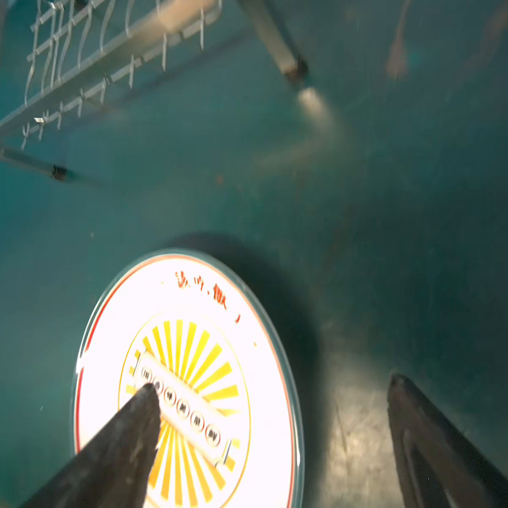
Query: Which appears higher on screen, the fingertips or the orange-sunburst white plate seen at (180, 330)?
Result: The orange-sunburst white plate seen at (180, 330)
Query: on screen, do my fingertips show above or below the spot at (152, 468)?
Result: Above
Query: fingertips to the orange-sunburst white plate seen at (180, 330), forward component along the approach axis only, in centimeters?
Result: Around 9.8 centimeters
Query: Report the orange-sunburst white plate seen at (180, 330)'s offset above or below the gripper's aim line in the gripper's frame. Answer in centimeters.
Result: 6.5 centimeters down
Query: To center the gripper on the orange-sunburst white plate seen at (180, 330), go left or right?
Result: Left
